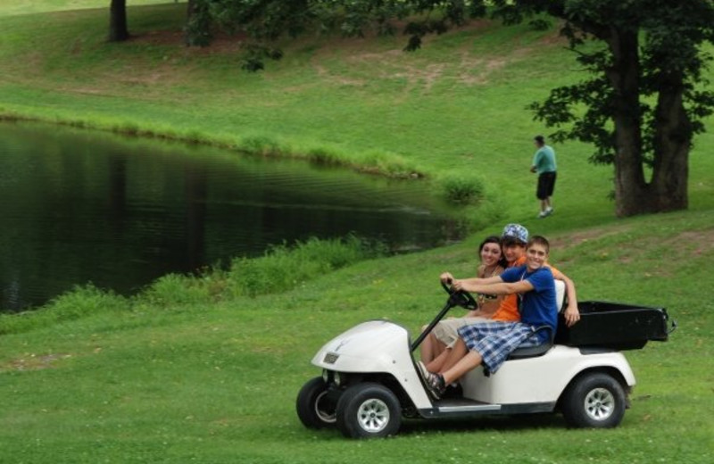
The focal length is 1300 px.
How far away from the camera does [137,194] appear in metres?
36.2

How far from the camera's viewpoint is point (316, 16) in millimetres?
25266

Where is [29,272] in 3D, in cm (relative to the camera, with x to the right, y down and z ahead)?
(-644, 80, 2550)

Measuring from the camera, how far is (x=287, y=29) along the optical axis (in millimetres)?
26094

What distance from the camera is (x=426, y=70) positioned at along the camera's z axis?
5566 cm

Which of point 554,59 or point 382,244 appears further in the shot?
point 554,59

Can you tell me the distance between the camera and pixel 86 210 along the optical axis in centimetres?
3375

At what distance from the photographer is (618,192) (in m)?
27.7

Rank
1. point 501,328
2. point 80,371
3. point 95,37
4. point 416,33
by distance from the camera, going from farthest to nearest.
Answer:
point 95,37 > point 416,33 > point 80,371 > point 501,328

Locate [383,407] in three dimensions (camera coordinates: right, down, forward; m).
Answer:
(0.22, 1.44, 10.62)

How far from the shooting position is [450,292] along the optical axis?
10836 mm

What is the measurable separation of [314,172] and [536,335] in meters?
31.5

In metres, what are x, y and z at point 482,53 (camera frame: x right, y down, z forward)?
(5.47, -7.81, 56.53)

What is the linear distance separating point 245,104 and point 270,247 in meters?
26.7

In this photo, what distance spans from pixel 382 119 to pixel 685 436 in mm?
39691

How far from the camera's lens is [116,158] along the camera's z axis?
44156 mm

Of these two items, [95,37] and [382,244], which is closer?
[382,244]

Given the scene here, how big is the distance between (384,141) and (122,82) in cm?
1806

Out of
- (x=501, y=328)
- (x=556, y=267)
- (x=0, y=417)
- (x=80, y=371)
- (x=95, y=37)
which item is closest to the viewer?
(x=501, y=328)

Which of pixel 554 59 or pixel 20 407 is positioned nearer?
pixel 20 407

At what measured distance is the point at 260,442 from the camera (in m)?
10.8

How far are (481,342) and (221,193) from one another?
87.8ft

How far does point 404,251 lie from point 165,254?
206 inches
